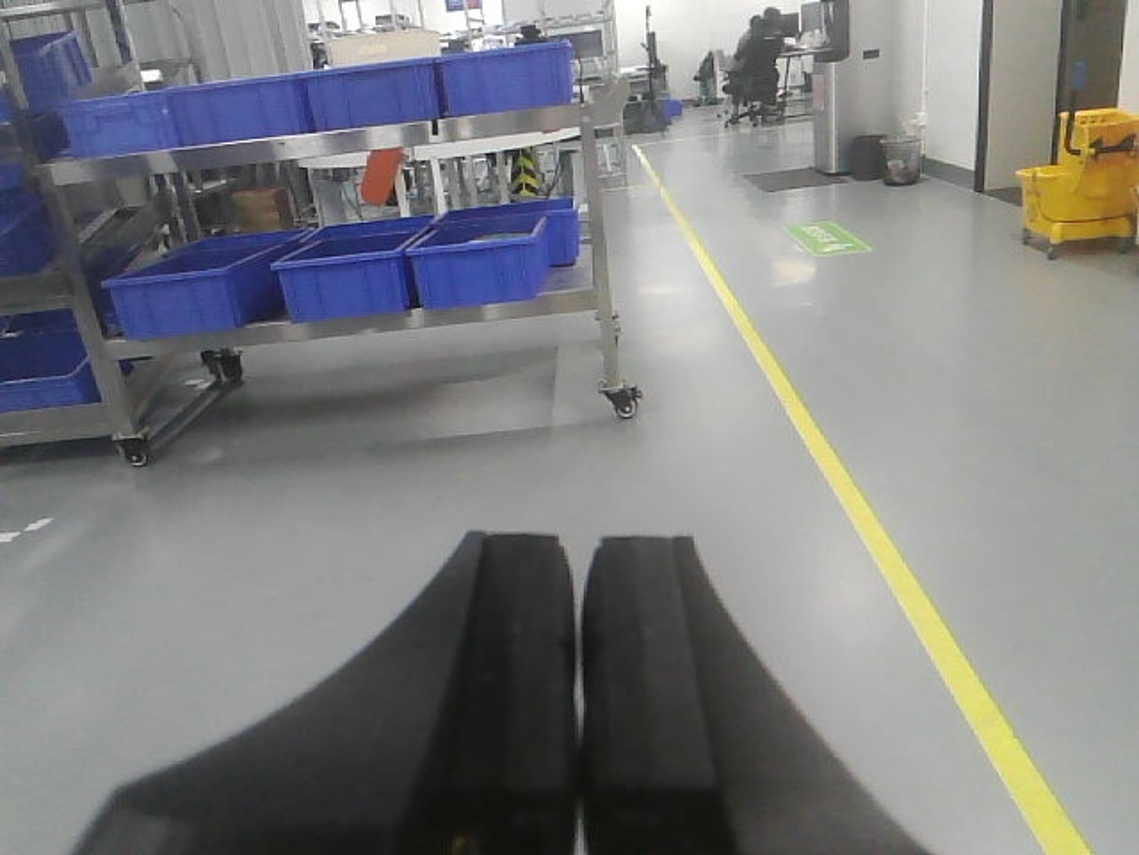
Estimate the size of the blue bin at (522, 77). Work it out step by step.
Real size ≈ 33.1 cm
Edge pixels: (441, 87), (572, 71)
Size in pixels = √((572 − 441)² + (87 − 71)²) = 132 px
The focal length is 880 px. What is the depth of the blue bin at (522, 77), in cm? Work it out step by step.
Distance = focal length × real size ÷ size in pixels = 880 × 33.1 ÷ 132 = 220.7 cm
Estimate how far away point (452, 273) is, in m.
2.28
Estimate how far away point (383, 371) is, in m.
3.24
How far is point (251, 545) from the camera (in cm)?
214.3
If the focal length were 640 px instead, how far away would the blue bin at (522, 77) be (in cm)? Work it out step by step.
Distance = focal length × real size ÷ size in pixels = 640 × 33.1 ÷ 132 = 160.5 cm
